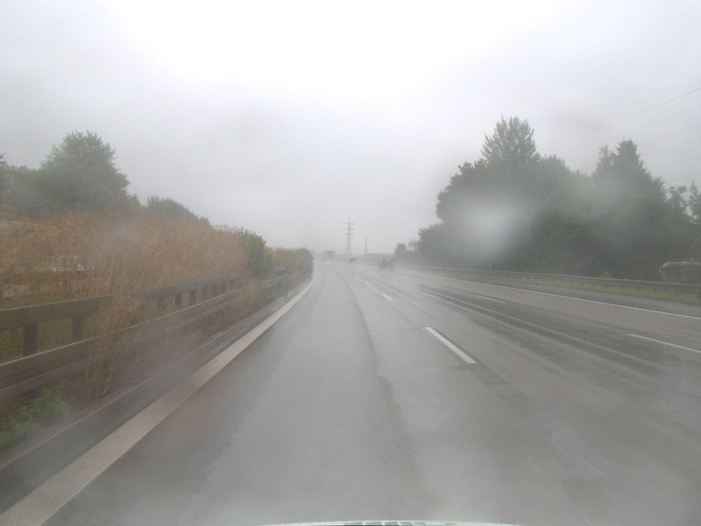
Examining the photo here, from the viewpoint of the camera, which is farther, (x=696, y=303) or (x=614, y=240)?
(x=614, y=240)

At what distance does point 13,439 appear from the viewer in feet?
17.1

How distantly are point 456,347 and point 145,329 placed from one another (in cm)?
635

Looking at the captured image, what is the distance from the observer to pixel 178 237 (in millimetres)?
13921

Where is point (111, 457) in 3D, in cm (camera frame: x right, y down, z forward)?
(-184, 143, 549)

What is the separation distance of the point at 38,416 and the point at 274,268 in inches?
740

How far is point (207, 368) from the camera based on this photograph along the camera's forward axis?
9.97 metres

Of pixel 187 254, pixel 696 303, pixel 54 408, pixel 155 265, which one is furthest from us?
pixel 696 303

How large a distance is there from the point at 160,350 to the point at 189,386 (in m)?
1.08

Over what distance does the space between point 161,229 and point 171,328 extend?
4.33 metres

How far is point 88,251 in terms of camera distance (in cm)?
1279

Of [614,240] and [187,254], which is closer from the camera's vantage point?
[187,254]

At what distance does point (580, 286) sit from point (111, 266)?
111 ft

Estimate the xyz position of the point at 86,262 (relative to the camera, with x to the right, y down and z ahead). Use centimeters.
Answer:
(-455, 0, 1227)

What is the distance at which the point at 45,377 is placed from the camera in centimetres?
657

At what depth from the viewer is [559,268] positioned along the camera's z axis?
62.2 meters

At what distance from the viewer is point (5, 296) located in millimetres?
6422

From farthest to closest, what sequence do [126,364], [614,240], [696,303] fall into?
[614,240], [696,303], [126,364]

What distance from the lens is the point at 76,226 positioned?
455 inches

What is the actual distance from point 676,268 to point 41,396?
43493 millimetres

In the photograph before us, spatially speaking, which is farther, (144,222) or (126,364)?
(144,222)

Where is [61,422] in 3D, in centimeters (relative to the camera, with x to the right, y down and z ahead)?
(-246, 129, 608)

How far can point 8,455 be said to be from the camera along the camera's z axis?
5040mm
